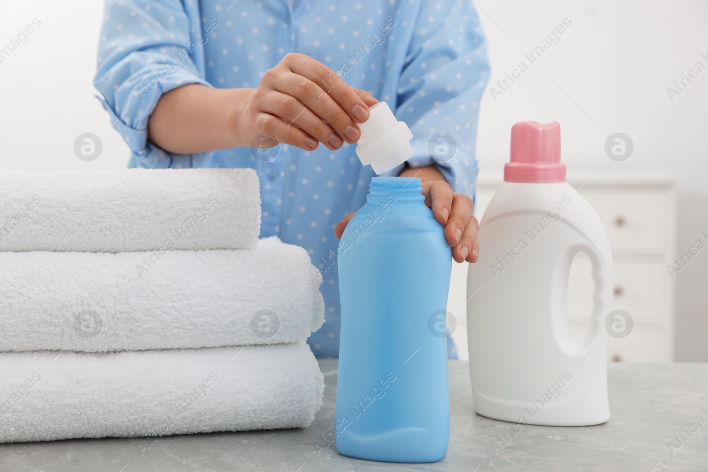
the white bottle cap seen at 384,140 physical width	5 cm
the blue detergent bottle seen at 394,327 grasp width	8 cm
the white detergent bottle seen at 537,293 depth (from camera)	77 cm
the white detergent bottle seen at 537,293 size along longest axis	29 cm
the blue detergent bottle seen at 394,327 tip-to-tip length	24 cm
